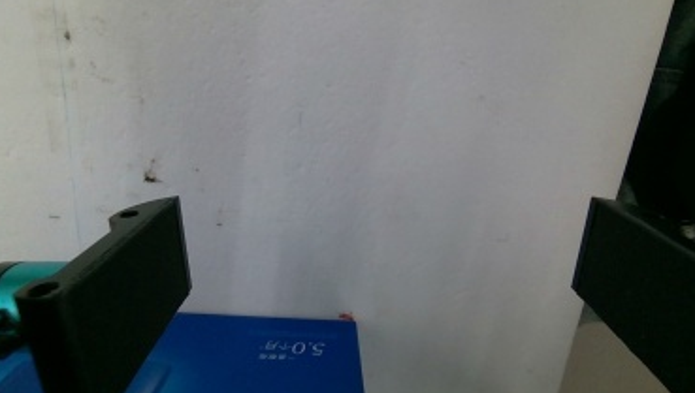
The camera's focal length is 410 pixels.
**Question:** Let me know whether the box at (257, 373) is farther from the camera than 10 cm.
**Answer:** Yep

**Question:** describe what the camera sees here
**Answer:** Two black gripper jaws over a whitish, slightly marked surface, with a blue box-like item with printed text at the bottom left and a bit of teal at the left edge.

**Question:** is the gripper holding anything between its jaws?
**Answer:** no, nothing gripped

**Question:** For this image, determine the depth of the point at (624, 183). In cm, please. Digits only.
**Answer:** 35

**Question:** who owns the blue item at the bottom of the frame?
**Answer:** can't tell from the photo

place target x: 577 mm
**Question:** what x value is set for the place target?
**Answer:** The place target x is 577 mm.

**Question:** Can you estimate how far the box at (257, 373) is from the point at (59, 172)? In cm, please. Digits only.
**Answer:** 15

